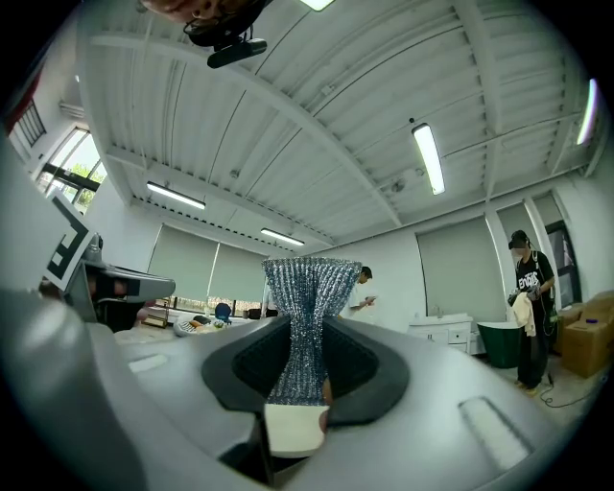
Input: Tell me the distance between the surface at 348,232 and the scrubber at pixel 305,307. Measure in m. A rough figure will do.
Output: Approx. 3.8 metres.
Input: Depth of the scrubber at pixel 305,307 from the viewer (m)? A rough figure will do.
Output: Approx. 0.1 metres.
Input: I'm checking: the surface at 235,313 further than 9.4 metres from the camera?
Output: No.
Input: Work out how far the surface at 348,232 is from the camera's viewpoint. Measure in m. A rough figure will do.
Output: Approx. 3.7 metres.
